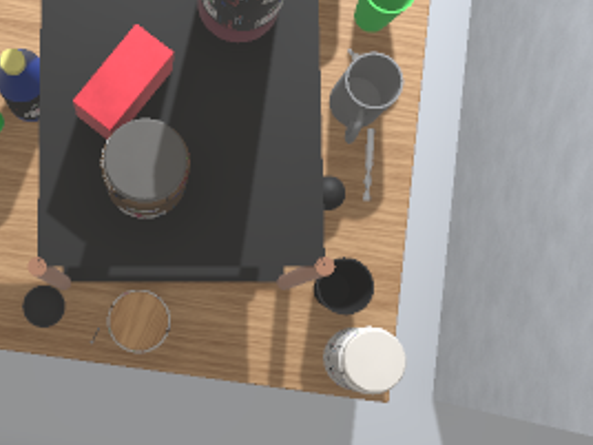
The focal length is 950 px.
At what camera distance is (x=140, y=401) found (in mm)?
2124

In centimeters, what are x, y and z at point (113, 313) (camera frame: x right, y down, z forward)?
(-22.8, 11.4, 117.5)

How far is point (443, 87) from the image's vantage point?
7.601ft

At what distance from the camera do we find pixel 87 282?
1.265 m

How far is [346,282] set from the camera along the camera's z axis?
1323 millimetres

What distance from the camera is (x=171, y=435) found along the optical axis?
212.6 cm

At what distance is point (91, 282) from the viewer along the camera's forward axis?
4.153 feet

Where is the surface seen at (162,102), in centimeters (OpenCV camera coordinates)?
(-14.2, -12.8, 100.6)

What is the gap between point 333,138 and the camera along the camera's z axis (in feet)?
4.424

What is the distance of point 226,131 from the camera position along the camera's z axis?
101.2 cm

